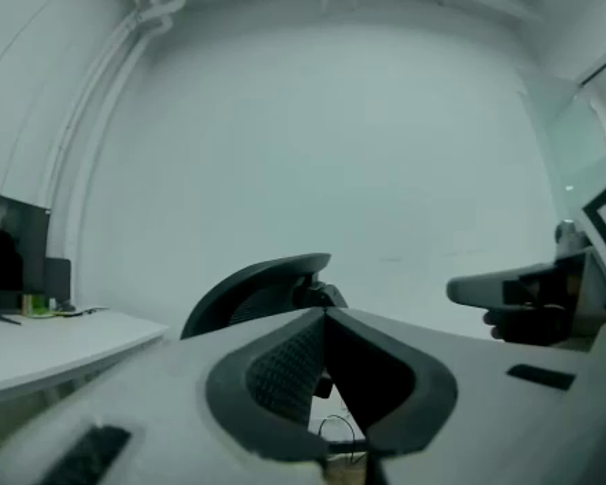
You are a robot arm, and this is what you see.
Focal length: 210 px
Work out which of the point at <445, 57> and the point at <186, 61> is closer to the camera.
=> point at <445, 57>
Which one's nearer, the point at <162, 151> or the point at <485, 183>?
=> point at <485, 183>
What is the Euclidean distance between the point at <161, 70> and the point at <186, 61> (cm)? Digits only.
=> 24.0
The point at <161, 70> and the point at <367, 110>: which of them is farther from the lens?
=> point at <161, 70>
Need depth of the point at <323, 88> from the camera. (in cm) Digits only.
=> 105.0
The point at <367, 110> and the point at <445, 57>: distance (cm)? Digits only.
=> 95.6
